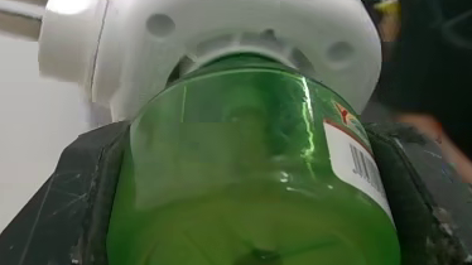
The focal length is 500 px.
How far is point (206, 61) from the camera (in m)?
0.105
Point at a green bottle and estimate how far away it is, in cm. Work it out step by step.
Location: (251, 235)
Endpoints: (108, 244), (375, 167)
Apparent size = √((375 − 108)² + (244 − 167)²) = 278 px
Actual size ≈ 4.1 cm
Distance = focal length × actual size ÷ apparent size = 500 × 4.1 ÷ 278 = 7.4 cm
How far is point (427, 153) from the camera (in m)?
0.077
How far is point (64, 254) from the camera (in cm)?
6.1
